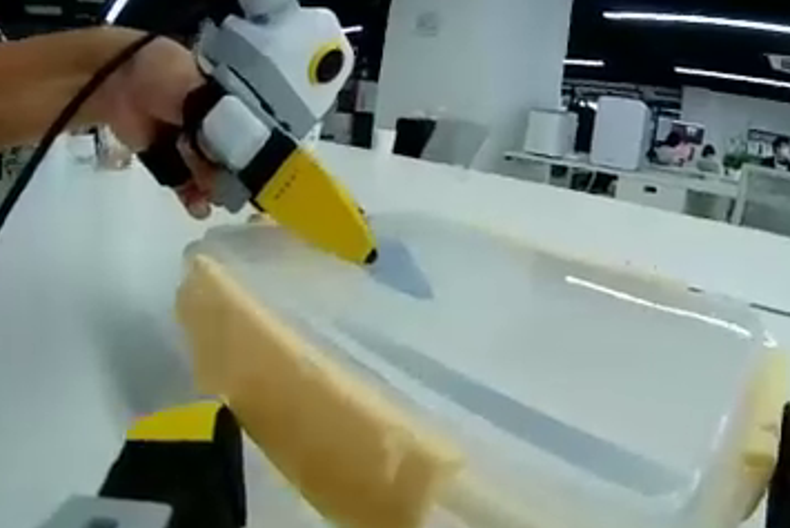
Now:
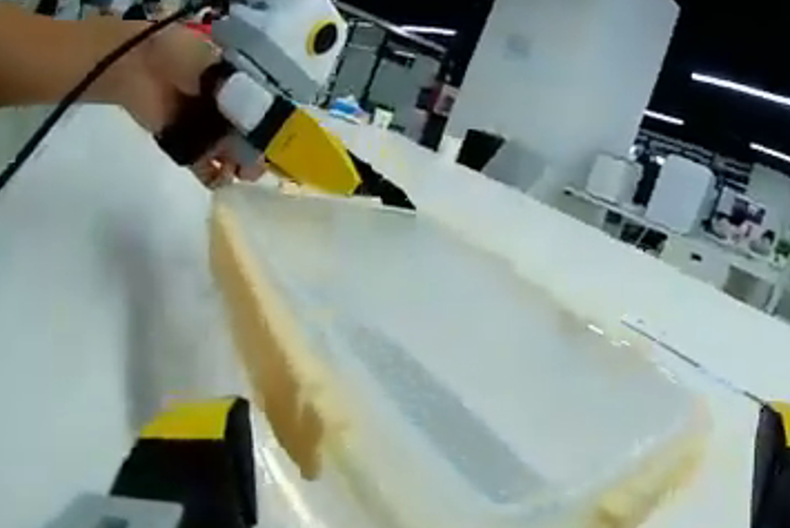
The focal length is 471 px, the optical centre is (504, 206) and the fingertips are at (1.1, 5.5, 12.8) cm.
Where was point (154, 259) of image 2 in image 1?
[133, 325]
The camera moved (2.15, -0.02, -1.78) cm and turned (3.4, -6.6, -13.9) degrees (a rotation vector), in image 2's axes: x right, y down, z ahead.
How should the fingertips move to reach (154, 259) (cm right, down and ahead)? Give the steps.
Match in image 1: (133, 325)
Lens distortion: too large to triangulate
Estimated depth ≈ 24.1 cm
Right of the camera ≈ -22.6 cm
Down from the camera ≈ 3.4 cm
From the fingertips = (right, down, depth) - fingertips = (-22.6, 3.4, 24.1) - (1.1, 5.5, 12.8) = (-23.7, -2.1, 11.3) cm
Between the fingers? no
